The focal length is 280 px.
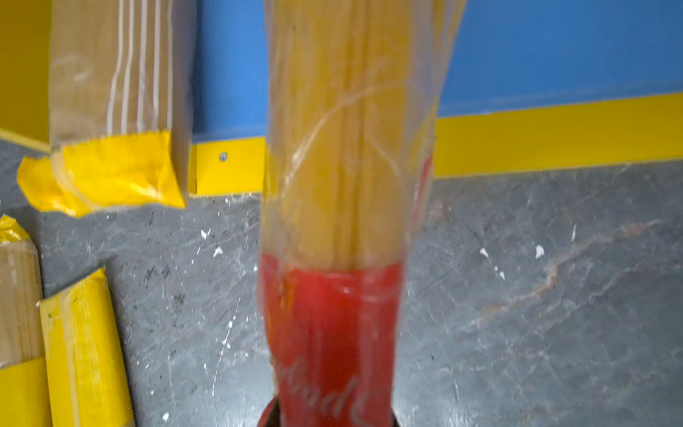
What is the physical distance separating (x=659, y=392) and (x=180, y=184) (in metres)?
0.387

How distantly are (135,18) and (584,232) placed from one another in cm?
35.4

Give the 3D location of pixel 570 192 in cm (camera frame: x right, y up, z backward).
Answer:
(20.9, 1.8, -26.6)

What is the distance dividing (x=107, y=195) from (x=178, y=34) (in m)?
0.080

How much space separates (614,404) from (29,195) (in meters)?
0.429

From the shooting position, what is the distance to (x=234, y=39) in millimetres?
158

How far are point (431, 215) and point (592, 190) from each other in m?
0.142

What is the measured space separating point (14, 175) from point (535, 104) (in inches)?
21.40

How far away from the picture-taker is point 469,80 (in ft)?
0.468

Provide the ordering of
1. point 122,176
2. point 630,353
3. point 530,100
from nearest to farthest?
1. point 122,176
2. point 530,100
3. point 630,353

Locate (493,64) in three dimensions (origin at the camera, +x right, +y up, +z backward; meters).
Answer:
(0.074, 0.068, -0.142)

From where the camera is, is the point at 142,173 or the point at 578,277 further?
the point at 578,277

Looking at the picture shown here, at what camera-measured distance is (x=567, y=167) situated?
26.6 centimetres

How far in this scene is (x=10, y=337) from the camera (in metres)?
0.284

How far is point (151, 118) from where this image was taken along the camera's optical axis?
4.85 inches

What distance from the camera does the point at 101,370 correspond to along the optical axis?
0.886 feet

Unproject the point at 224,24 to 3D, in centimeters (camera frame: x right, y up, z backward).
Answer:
(-6.7, 10.0, -16.0)

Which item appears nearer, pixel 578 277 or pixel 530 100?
pixel 530 100

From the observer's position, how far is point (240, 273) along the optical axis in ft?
0.953

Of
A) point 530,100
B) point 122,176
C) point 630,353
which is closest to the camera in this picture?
point 122,176

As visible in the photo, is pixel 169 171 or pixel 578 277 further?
pixel 578 277

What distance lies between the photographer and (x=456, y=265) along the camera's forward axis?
26.9 centimetres

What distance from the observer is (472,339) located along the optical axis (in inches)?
10.21
